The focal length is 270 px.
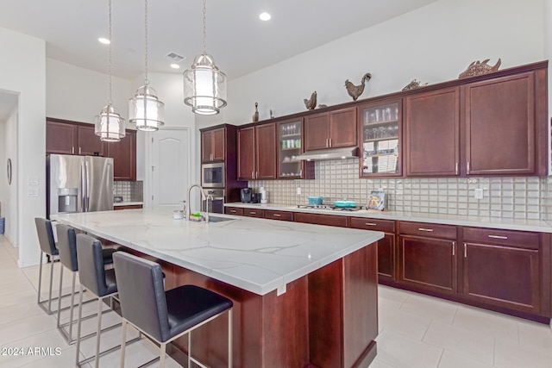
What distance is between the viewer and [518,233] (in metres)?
2.41

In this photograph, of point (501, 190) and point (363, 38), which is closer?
point (501, 190)

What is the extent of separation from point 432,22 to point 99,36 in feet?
15.7

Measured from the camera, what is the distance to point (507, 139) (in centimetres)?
264

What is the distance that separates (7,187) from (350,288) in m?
8.65

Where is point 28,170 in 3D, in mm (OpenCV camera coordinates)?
(-3806, -213, 4207)

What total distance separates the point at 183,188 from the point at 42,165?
232 cm

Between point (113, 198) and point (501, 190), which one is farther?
point (113, 198)

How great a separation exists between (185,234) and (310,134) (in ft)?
9.12

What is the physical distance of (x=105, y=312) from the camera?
268cm

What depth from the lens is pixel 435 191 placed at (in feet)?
11.0

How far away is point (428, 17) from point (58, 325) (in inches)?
205

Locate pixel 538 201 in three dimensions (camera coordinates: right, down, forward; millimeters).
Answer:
(2620, 172, 2725)

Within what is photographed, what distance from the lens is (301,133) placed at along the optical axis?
4355 mm

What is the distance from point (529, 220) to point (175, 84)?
19.7 feet

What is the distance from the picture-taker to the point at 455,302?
2.83 meters

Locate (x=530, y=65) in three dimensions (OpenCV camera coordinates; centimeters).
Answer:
(234, -109, 252)

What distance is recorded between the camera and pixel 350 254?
166cm

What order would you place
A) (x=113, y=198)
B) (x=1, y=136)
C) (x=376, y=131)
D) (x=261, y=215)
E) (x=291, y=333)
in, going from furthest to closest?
(x=1, y=136)
(x=113, y=198)
(x=261, y=215)
(x=376, y=131)
(x=291, y=333)

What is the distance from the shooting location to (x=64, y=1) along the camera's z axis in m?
3.41

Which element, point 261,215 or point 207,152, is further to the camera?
point 207,152

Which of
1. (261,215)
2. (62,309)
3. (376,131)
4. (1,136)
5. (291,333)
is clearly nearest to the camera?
(291,333)

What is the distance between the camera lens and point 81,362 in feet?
6.31
